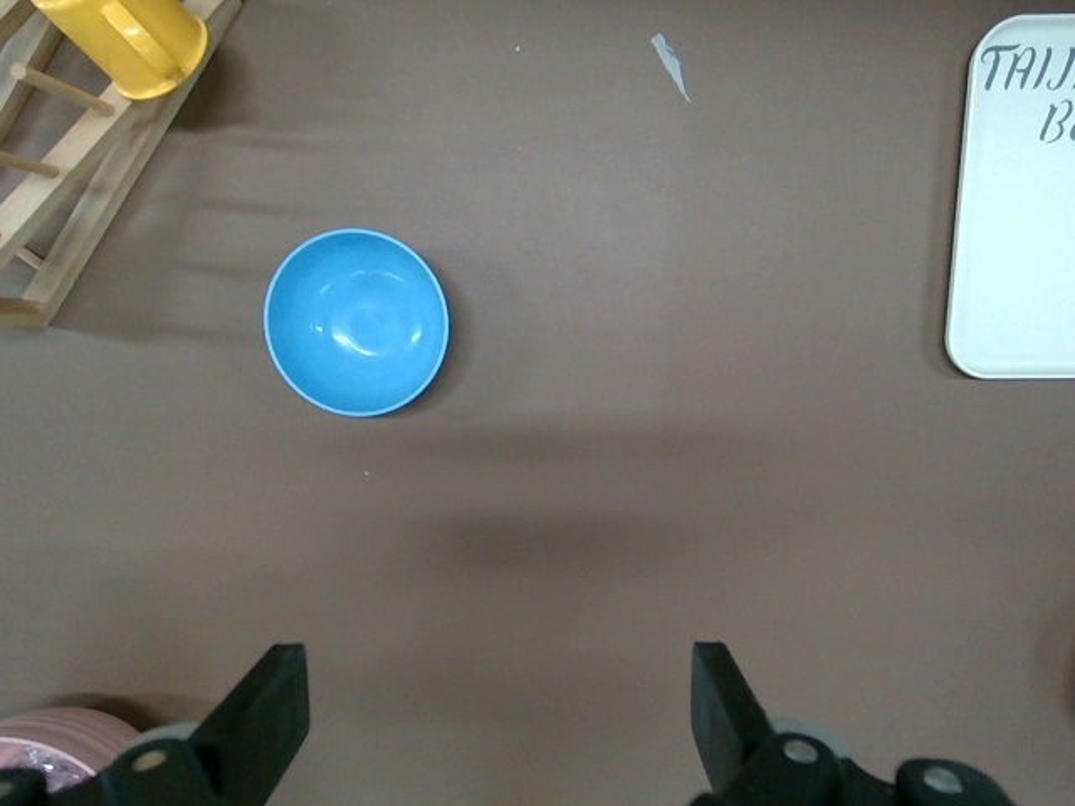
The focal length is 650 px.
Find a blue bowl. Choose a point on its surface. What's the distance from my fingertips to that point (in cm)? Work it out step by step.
Where the fingertips would meet: pixel (502, 656), depth ≈ 16.4 cm
Blue bowl: pixel (356, 309), depth ≈ 50.7 cm
Ahead = object depth - fingertip depth = 50.7 - 16.4 = 34.3 cm
Right of the fingertips ≈ -13.5 cm
Down from the fingertips ≈ -14.1 cm
Total distance = √(ahead² + right² + down²) = √(34.3² + (-13.5)² + (-14.1)²) = 39.5 cm
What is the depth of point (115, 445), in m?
0.540
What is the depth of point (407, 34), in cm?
48.7
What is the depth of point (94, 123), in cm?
45.2
